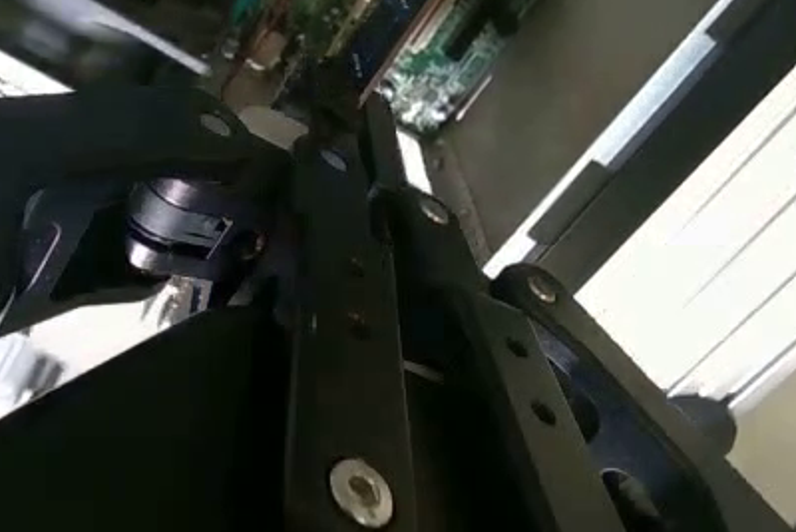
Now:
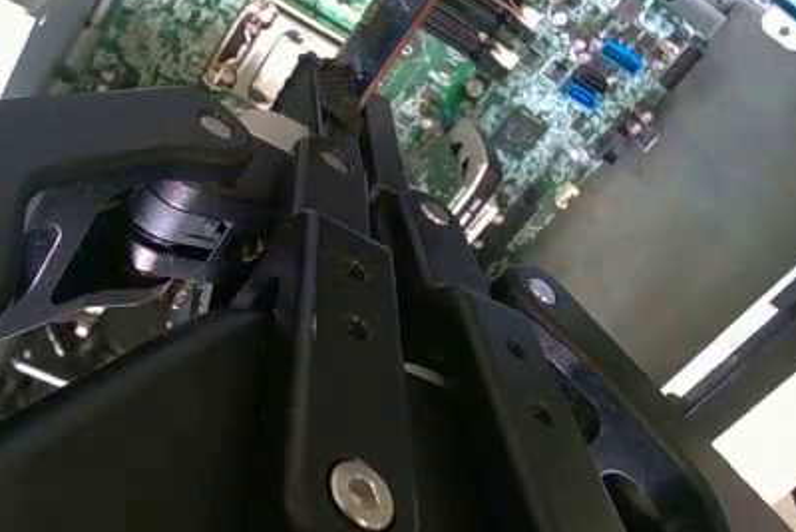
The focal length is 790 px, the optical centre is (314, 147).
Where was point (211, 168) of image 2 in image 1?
on the gripper
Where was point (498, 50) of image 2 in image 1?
out of view
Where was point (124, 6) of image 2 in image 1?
out of view
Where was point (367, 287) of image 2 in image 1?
on the gripper
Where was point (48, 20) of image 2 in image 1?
out of view
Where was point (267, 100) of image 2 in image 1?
out of view
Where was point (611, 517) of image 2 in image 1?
on the gripper
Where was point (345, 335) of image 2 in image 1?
on the gripper
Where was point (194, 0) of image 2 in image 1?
out of view
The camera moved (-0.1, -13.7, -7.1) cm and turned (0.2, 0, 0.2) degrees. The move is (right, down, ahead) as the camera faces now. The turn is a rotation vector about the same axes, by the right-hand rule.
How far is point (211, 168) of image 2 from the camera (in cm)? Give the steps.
Same point in image 1: it moves with the camera, so can't triangulate
Depth ≈ 10.5 cm
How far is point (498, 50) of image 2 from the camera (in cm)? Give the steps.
Same point in image 1: out of view, so can't triangulate
Depth ≈ 35.5 cm
